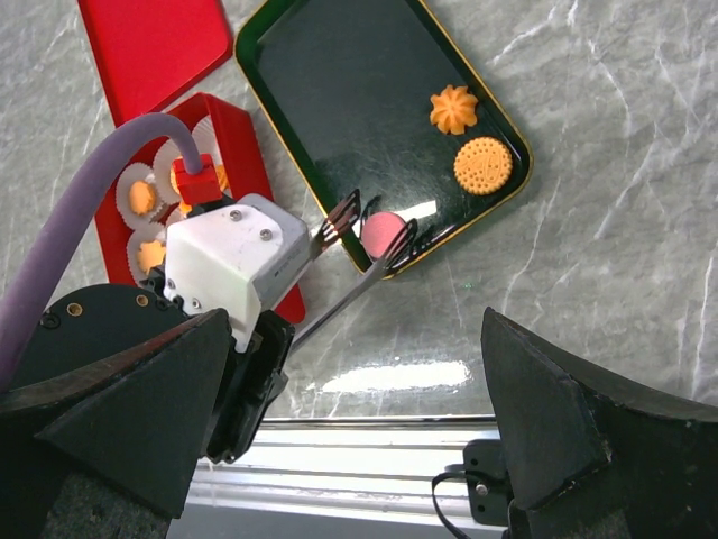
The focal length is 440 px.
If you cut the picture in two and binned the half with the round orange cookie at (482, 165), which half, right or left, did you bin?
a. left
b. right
b.
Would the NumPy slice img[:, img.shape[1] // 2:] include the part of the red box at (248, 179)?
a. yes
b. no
b.
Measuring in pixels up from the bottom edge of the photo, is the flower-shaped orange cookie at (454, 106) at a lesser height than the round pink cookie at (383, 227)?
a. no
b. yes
a.
